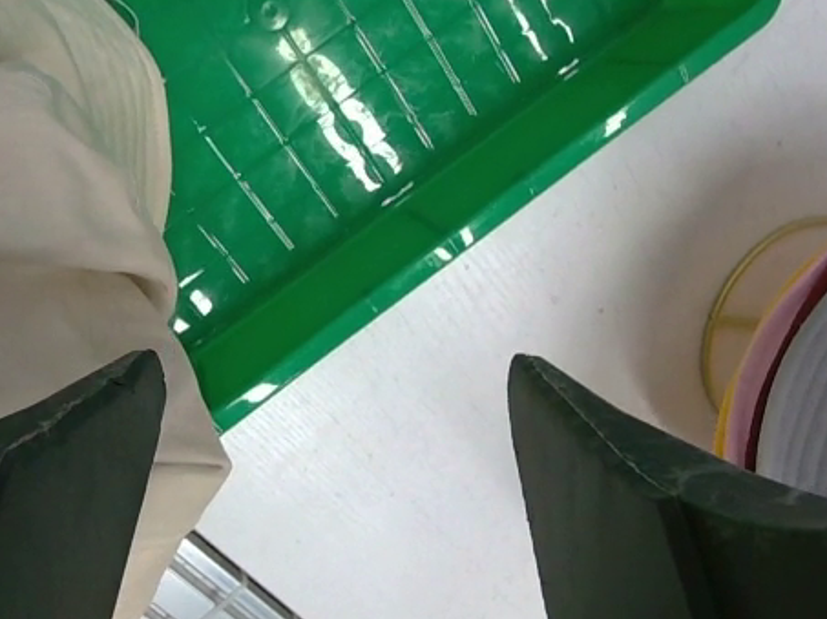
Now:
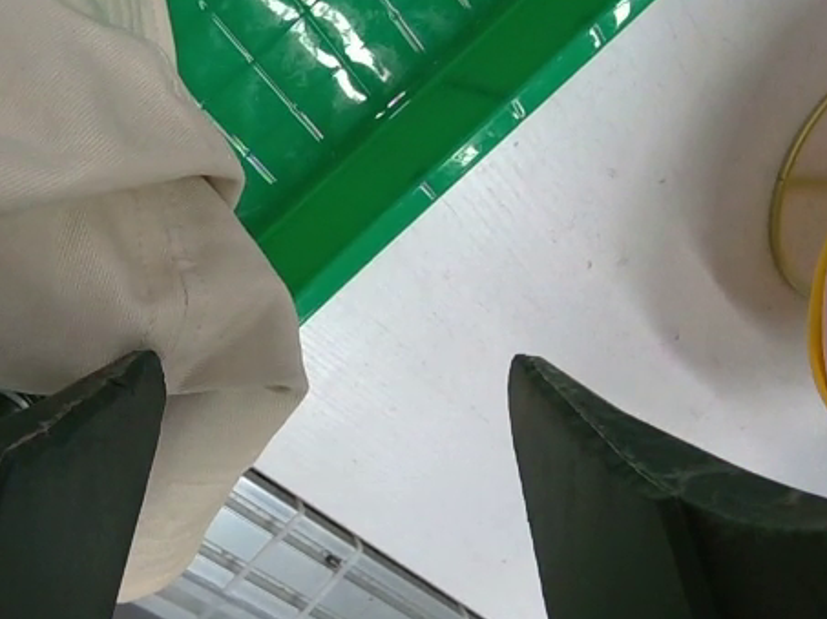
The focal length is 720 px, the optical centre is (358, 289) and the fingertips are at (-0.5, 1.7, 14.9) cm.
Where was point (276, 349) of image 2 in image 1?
[203, 438]
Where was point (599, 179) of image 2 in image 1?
[542, 304]
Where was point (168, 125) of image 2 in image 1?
[121, 228]
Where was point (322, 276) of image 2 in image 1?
[281, 367]
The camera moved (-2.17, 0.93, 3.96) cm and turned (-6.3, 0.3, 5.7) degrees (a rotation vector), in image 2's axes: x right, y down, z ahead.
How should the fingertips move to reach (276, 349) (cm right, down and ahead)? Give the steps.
Match in image 1: (203, 438)
Lens distortion: small
With the camera's turn undone = (203, 438) rotated by (6.3, -0.3, -5.7) degrees = (213, 372)
Disparity in x = 213 - 276 = -63 px
Pixels from centre = 213 - 358 = -145 px
Depth = (focal length * move right - pixels from centre * move ahead) / disparity = (720 * (-2.17) - (-145) * 3.96) / (-63) = (-1562.4 - (-574.2)) / (-63) = -988.2 / (-63) = 15.7 cm
Right of the camera = (x - centre x) * depth / focal length = (276 - 358) * 15.7 / 720 = -1.8 cm
Down from the camera = (y - centre y) * depth / focal length = (349 - 289) * 15.7 / 720 = 1.3 cm
From the fingertips = (right, down, depth) - fingertips = (-1.8, 1.3, 15.7) - (-0.5, 1.7, 14.9) = (-1.3, -0.4, 0.8) cm
Between the fingers? maybe
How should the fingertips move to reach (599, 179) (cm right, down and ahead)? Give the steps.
Match in image 1: (542, 304)
Lens distortion: small
With the camera's turn undone = (542, 304) rotated by (6.3, -0.3, -5.7) degrees = (536, 207)
Disparity in x = 536 - 599 = -63 px
Pixels from centre = 536 - 358 = 178 px
Depth = (focal length * move right - pixels from centre * move ahead) / disparity = (720 * (-2.17) - 178 * 3.96) / (-63) = (-1562.4 - 704.88) / (-63) = -2267.28 / (-63) = 36.0 cm
Right of the camera = (x - centre x) * depth / focal length = (599 - 358) * 36.0 / 720 = 12.1 cm
Down from the camera = (y - centre y) * depth / focal length = (179 - 289) * 36.0 / 720 = -5.5 cm
From the fingertips = (right, down, depth) - fingertips = (12.1, -5.5, 36.0) - (-0.5, 1.7, 14.9) = (12.6, -7.2, 21.1) cm
Between the fingers? no
